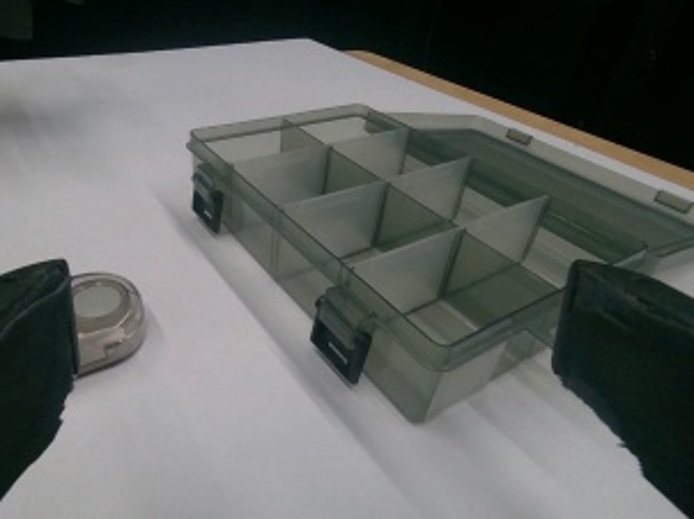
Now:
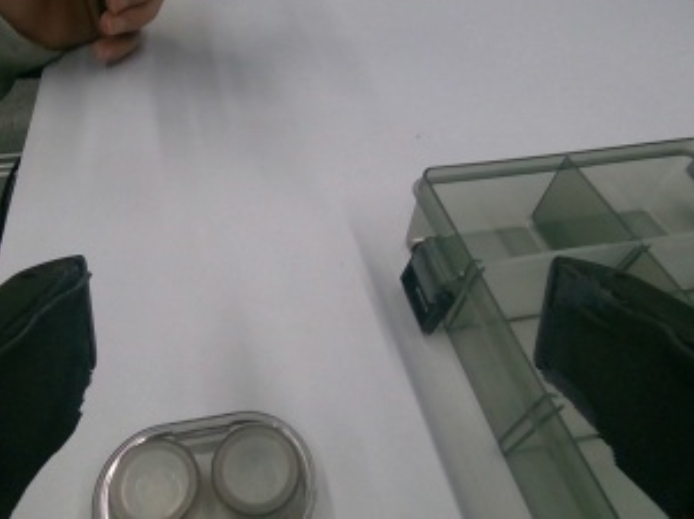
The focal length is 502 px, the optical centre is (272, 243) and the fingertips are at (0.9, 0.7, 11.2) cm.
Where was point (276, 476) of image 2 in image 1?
[111, 304]
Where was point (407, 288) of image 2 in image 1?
[198, 212]
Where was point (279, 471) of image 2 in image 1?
[113, 302]
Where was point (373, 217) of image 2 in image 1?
[170, 187]
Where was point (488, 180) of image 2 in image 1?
[239, 138]
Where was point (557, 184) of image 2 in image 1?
[286, 139]
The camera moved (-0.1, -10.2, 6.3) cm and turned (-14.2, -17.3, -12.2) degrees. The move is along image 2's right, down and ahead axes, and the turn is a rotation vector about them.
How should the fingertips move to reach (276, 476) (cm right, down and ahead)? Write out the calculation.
In image 1: (111, 304)
Lens distortion: small
Without the rotation = (111, 304) rotated by (14.2, 17.3, 12.2) degrees = (271, 161)
Shift in y = 161 − 476 = -315 px
Pixels from centre = 161 − 243 = -82 px
Depth = (focal length × move down − pixels from centre × move ahead) ÷ shift = (502 × (-10.2) − (-82) × 6.3) ÷ (-315) = (-5120.4 − (-516.6)) ÷ (-315) = -4603.8 ÷ (-315) = 14.6 cm
Right of the camera = (x − centre x) × depth ÷ focal length = (276 − 272) × 14.6 ÷ 502 = 0.1 cm
Down from the camera = (y − centre y) × depth ÷ focal length = (476 − 243) × 14.6 ÷ 502 = 6.8 cm
From the fingertips = (right, down, depth) − fingertips = (0.1, 6.8, 14.6) − (0.9, 0.7, 11.2) = (-0.8, 6.1, 3.4) cm
Is that point where the fingertips would close? no
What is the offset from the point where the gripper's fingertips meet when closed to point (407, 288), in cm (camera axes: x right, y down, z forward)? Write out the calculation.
In image 1: (198, 212)
Lens distortion: small
Without the rotation = (198, 212) rotated by (14.2, 17.3, 12.2) degrees = (373, 83)
Shift in y = 83 − 288 = -205 px
Pixels from centre = 83 − 243 = -160 px
Depth = (focal length × move down − pixels from centre × move ahead) ÷ shift = (502 × (-10.2) − (-160) × 6.3) ÷ (-205) = (-5120.4 − (-1008)) ÷ (-205) = -4112.4 ÷ (-205) = 20.1 cm
Right of the camera = (x − centre x) × depth ÷ focal length = (407 − 272) × 20.1 ÷ 502 = 5.4 cm
Down from the camera = (y − centre y) × depth ÷ focal length = (288 − 243) × 20.1 ÷ 502 = 1.8 cm
From the fingertips = (right, down, depth) − fingertips = (5.4, 1.8, 20.1) − (0.9, 0.7, 11.2) = (4.5, 1.1, 8.9) cm
Is that point where the fingertips would close? no
